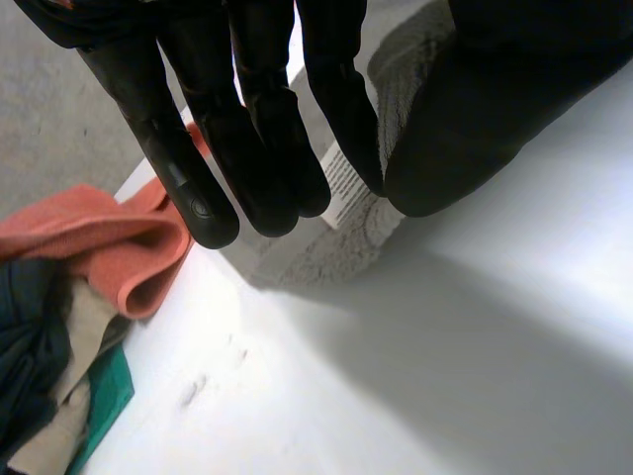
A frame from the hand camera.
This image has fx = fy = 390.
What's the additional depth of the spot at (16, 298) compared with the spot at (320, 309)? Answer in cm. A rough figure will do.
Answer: 7
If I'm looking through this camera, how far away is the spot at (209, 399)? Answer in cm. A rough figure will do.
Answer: 26
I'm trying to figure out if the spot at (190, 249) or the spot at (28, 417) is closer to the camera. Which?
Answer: spot at (28, 417)
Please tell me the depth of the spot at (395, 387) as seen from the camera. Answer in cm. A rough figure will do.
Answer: 18
